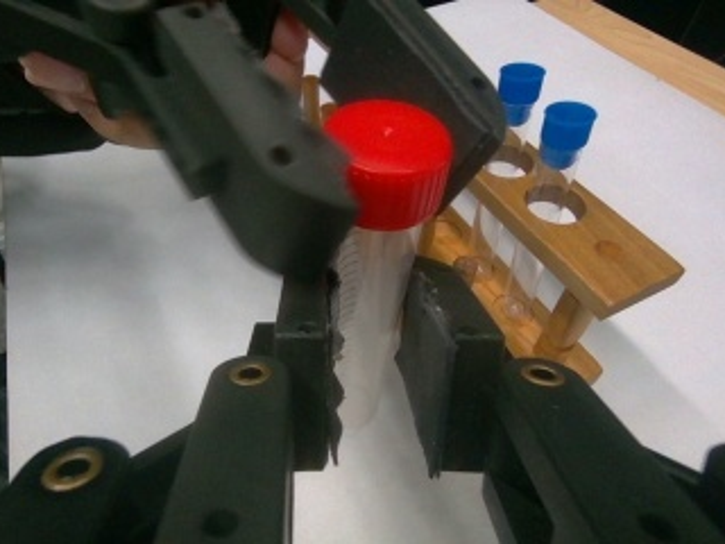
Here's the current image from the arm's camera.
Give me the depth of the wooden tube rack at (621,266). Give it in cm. Around 17.8 centimeters
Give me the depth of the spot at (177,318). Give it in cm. Around 26.0 centimeters
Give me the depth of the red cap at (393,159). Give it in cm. Around 6.3 centimeters
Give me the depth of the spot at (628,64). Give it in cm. Around 43.3 centimeters
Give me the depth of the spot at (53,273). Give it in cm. Around 27.7 centimeters
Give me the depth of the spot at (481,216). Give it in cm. Around 23.3 centimeters
